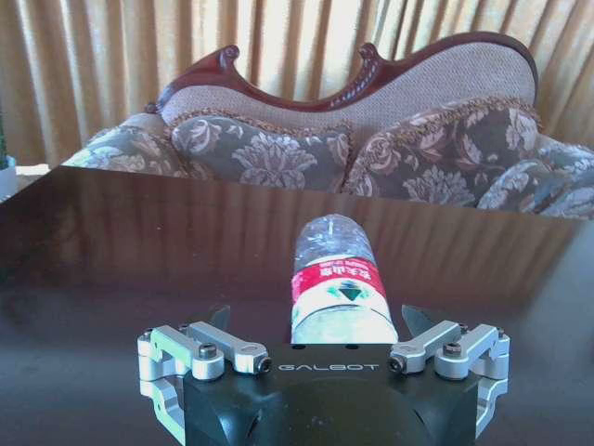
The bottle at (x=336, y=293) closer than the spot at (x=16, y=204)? yes
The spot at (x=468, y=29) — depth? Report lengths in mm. 1972 millimeters
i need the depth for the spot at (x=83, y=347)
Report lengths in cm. 24.3 centimeters
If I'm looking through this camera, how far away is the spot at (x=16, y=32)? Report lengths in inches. 71.2 inches
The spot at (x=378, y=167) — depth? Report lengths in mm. 1409 millimeters
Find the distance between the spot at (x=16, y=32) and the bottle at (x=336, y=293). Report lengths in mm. 2351 millimeters
